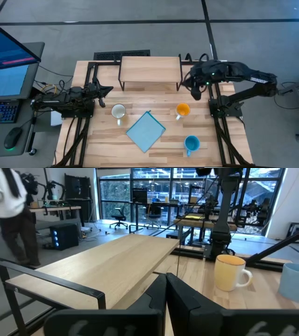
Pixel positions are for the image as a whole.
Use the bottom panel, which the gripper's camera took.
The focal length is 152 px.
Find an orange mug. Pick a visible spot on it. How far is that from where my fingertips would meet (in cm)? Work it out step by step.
Where the fingertips would meet: pixel (165, 280), depth ≈ 11.0 cm
Orange mug: pixel (229, 273), depth ≈ 46.4 cm
Forward = object depth - fingertip depth = 46.4 - 11.0 = 35.4 cm
Right of the fingertips ≈ 23.2 cm
Down from the fingertips ≈ 4.2 cm
Straight-line distance = √(forward² + right² + down²) = √(35.4² + 23.2² + 4.2²) = 42.5 cm
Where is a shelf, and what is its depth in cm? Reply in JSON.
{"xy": [107, 261], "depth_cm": 33.1}
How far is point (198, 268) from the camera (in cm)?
67.0
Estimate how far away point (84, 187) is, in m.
4.707
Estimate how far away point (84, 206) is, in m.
4.821
